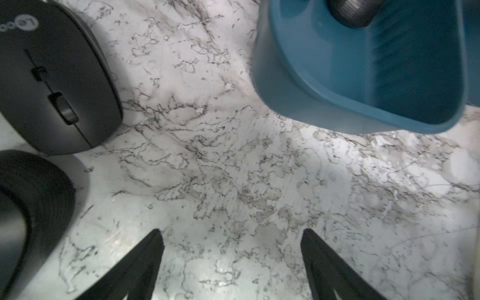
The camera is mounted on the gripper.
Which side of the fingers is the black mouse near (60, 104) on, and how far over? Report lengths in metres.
Left 0.106 m
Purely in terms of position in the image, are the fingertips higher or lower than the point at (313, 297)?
Higher
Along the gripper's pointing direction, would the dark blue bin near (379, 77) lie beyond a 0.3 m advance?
No
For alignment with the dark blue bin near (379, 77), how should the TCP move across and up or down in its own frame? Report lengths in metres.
Right 0.158 m, up 0.069 m
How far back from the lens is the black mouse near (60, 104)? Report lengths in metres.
0.102 m
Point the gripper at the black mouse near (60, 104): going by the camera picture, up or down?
Up
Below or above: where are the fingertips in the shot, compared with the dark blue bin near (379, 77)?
Below
